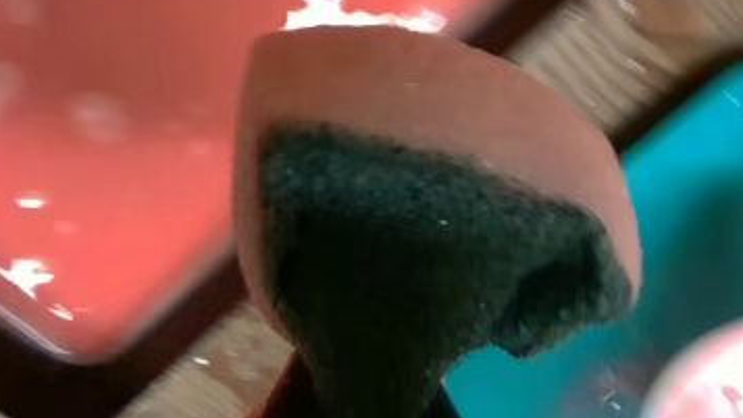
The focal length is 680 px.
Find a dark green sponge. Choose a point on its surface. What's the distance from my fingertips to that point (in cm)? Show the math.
Where the fingertips would meet: at (350, 370), depth: about 9.5 cm
Dark green sponge: at (433, 263), depth: about 7.5 cm
Ahead = object depth - fingertip depth = 7.5 - 9.5 = -2.0 cm
Right of the fingertips: about 0.9 cm
Down from the fingertips: about -1.9 cm
Distance = sqrt(ahead^2 + right^2 + down^2) = sqrt((-2.0)^2 + 0.9^2 + (-1.9)^2) = 2.9 cm
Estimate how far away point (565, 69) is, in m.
0.277
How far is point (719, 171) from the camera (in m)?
0.303
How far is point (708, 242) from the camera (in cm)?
31.5
